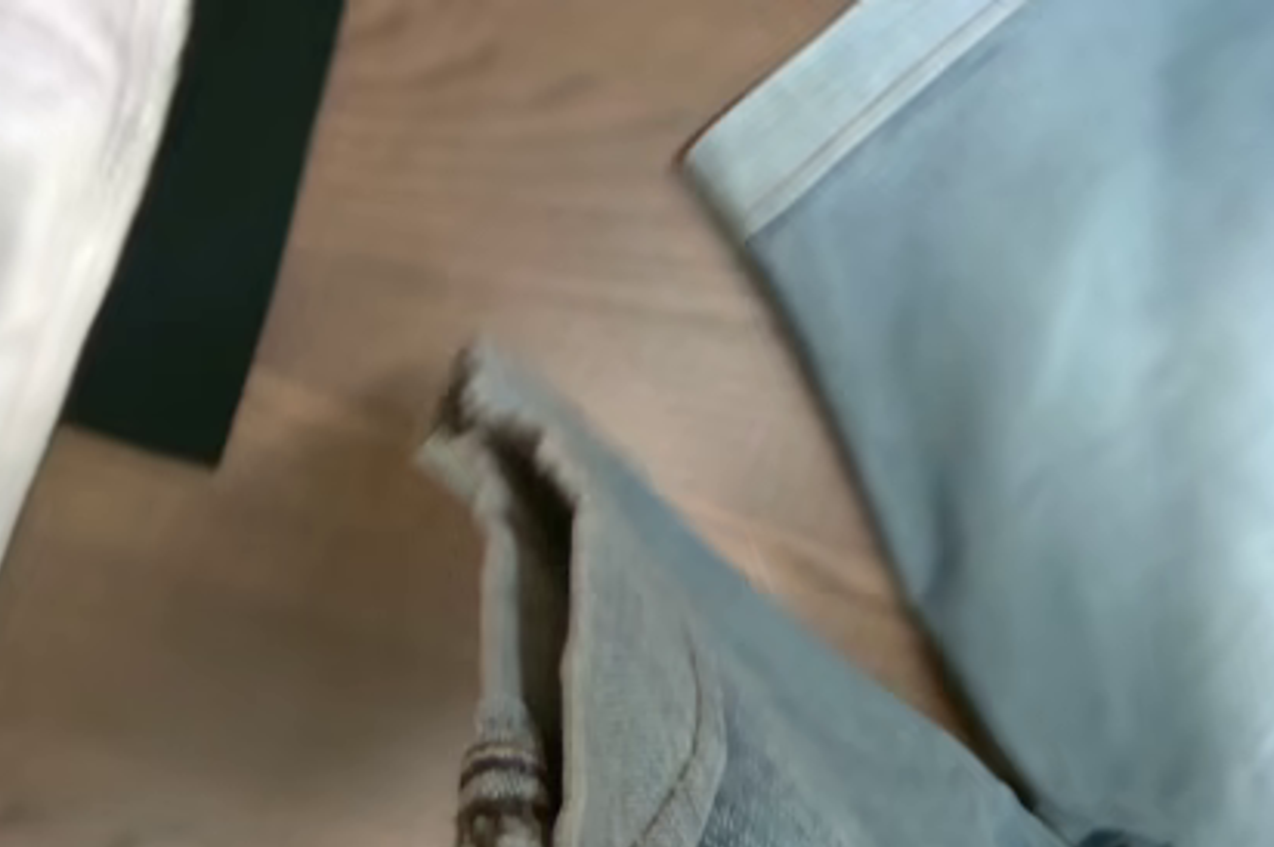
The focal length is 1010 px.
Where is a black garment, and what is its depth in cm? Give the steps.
Pixel: (165, 357)
Opposite edges: (147, 193), (282, 237)
Span in pixels = √((282 - 147)² + (237 - 193)²) = 142 px
True span ≈ 4.2 cm
Depth = focal length · true span / span in pixels = 1010 · 4.2 / 142 = 29.9 cm
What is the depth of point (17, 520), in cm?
32.3
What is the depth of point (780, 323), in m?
0.34
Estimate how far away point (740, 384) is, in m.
0.34
